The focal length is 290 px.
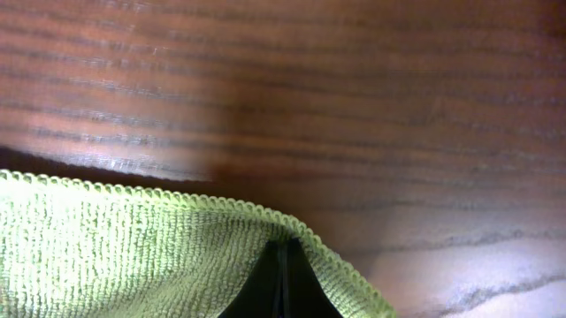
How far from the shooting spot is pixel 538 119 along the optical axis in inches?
3.89

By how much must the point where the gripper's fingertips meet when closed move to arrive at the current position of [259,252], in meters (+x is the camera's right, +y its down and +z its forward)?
(-0.007, -0.004, 0.000)

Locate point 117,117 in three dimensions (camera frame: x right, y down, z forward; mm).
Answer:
(-46, -11, 80)

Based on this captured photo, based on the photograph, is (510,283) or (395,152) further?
(510,283)

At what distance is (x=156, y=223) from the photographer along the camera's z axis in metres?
0.09

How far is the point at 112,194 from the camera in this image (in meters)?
0.08

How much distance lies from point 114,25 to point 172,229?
0.196 feet

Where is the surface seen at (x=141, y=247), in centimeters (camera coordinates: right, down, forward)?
(-4.4, 2.8, 8.9)

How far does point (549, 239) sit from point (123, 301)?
16.0 cm

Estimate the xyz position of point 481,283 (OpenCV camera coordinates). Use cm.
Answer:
(8.0, 5.0, 11.3)

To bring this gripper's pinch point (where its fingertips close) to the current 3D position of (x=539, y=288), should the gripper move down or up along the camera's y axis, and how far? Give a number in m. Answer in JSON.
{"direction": "down", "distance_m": 0.019}

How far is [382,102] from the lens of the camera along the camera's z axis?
0.09 metres

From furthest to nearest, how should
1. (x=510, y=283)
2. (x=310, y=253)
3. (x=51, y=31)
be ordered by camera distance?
(x=510, y=283) → (x=310, y=253) → (x=51, y=31)

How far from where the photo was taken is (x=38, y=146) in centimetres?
7.9

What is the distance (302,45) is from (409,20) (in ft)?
0.11

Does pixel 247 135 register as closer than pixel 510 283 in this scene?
Yes

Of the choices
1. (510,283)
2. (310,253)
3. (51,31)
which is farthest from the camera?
(510,283)

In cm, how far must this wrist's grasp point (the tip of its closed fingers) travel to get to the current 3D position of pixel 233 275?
1.6

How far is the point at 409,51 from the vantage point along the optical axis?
8.7 cm

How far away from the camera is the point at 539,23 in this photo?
0.09m

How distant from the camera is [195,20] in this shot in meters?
0.08

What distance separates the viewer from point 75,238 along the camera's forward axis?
0.09m

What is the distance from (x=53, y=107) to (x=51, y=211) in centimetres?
3.0

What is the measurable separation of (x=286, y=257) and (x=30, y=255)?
0.253 feet

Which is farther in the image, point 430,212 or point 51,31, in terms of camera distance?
point 430,212

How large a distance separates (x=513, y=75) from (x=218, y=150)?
9.9 cm

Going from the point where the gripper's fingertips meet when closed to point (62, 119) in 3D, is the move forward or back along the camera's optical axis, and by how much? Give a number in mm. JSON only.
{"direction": "back", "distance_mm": 17}
